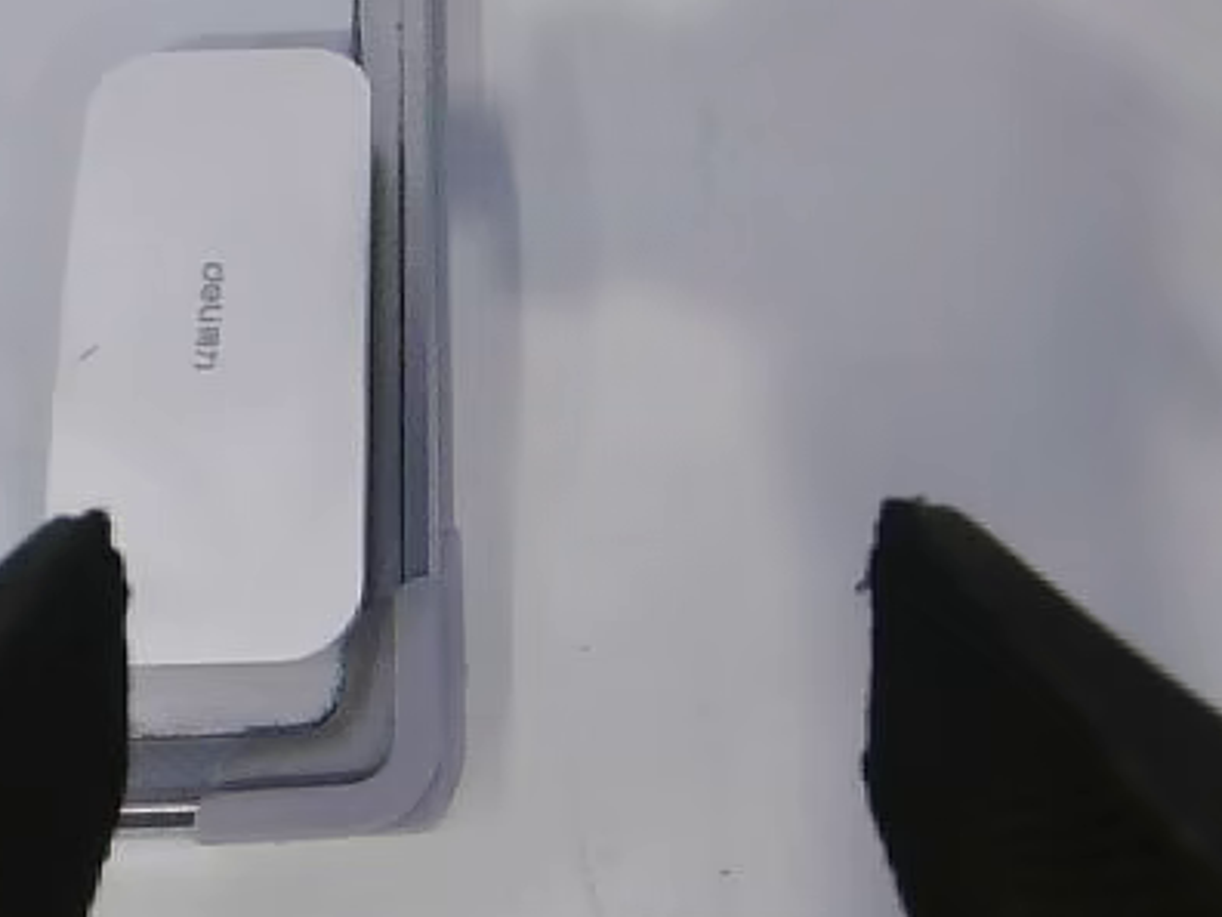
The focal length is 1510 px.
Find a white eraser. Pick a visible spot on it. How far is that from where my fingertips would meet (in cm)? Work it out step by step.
Where the fingertips would meet: pixel (489, 604), depth ≈ 12.1 cm
White eraser: pixel (211, 341), depth ≈ 30.0 cm
Forward = object depth - fingertip depth = 30.0 - 12.1 = 17.9 cm
Right of the fingertips ≈ -5.7 cm
Down from the fingertips ≈ -1.5 cm
Total distance = √(forward² + right² + down²) = √(17.9² + (-5.7)² + (-1.5)²) = 18.8 cm
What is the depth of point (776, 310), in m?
0.346
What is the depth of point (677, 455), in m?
0.334
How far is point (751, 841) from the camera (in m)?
0.305
